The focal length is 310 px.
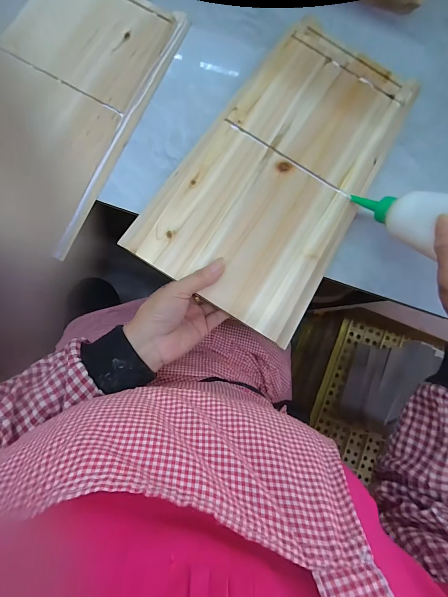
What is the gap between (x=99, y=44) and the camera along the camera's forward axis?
1.341 ft

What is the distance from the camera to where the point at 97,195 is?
0.398 m

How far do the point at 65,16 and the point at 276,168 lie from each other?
348mm

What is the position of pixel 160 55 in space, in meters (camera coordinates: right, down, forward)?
(-0.084, -0.324, 0.413)

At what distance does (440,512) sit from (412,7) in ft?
2.101

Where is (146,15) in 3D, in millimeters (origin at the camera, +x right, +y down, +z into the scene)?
(-103, -375, 411)

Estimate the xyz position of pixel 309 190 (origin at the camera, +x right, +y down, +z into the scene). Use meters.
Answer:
(0.104, -0.132, 0.379)

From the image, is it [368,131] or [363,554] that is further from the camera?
[368,131]

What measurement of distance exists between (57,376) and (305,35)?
1.675 ft

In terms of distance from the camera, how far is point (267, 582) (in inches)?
5.83

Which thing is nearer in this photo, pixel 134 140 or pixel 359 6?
pixel 134 140

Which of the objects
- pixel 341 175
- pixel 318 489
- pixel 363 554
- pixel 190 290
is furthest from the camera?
pixel 341 175

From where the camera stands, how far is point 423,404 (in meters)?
0.324

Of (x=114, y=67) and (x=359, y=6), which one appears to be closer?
(x=114, y=67)

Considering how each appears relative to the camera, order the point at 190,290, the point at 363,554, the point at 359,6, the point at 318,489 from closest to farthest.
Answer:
the point at 363,554 < the point at 318,489 < the point at 190,290 < the point at 359,6

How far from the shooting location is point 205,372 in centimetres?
41.8

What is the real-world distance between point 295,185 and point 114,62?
288 mm

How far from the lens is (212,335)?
0.479 metres

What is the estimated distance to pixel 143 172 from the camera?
1.340 ft

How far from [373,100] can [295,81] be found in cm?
10.3

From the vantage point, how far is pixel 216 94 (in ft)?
1.373

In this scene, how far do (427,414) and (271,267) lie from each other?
0.733ft

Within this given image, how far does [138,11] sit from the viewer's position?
1.350 ft
